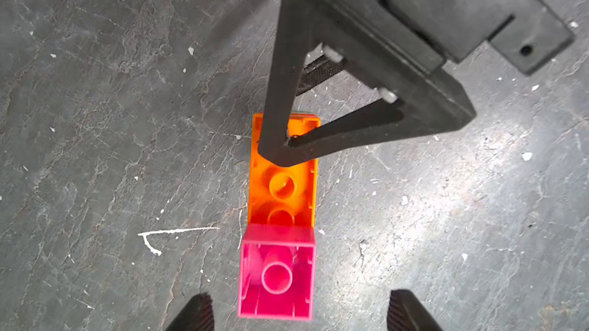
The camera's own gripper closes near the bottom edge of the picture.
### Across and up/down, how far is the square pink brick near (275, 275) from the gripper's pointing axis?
1.0 cm left; 2.6 cm down

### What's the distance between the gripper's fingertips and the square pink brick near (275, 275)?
4.5 cm

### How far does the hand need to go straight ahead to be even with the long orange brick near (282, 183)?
6.6 cm

